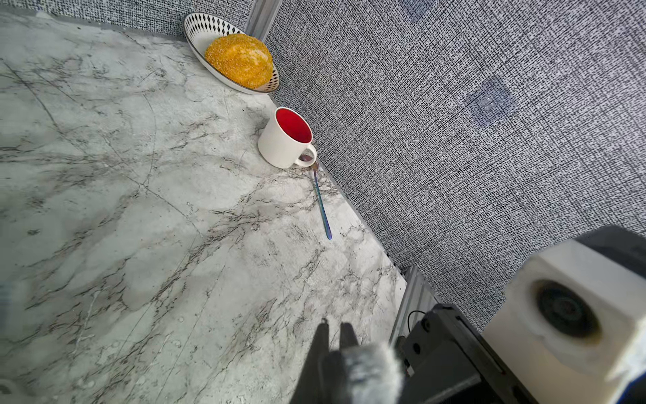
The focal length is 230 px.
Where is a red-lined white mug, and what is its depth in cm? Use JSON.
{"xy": [286, 138], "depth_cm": 40.0}
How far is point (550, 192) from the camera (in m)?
0.435
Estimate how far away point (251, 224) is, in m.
0.360
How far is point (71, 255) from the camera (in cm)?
21.9
